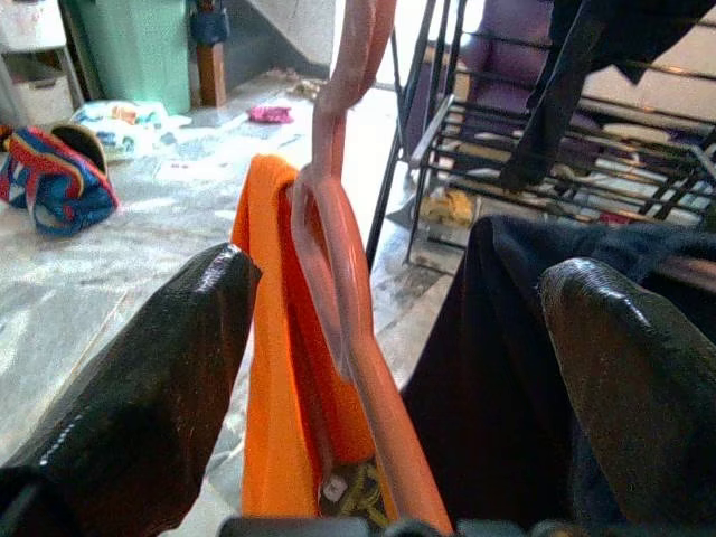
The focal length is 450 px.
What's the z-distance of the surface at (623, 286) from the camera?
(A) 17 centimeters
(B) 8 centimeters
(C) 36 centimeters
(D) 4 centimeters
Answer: B
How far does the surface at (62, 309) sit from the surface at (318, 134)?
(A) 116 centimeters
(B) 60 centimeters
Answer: A
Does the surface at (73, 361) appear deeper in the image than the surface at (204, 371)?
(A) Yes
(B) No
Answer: A
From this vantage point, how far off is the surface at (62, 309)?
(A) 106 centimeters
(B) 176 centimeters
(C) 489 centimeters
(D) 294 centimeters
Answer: A
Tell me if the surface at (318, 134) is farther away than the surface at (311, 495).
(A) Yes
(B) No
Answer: B
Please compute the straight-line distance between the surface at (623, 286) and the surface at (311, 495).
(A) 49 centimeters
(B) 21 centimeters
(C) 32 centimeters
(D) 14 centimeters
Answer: D
